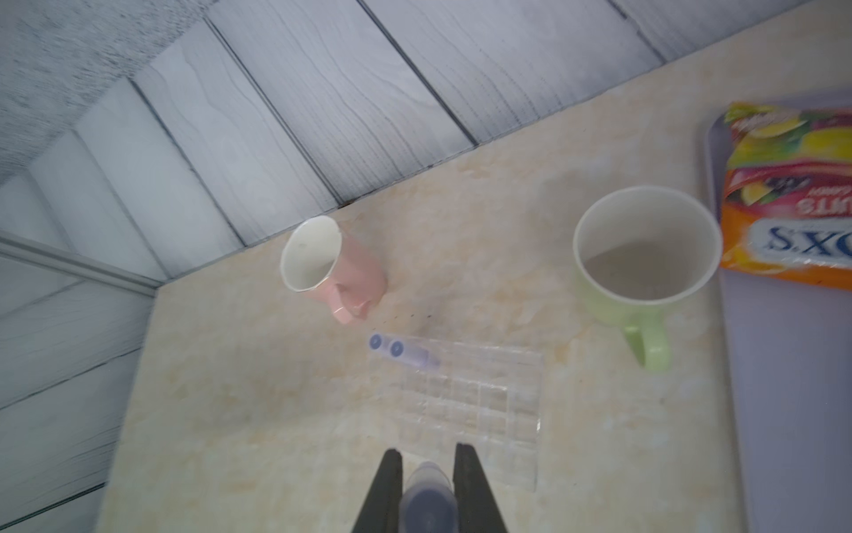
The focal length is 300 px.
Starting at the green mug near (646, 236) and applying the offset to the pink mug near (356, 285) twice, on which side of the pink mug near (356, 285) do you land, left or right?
left
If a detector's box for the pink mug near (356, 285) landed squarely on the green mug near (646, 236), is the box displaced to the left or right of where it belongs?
right
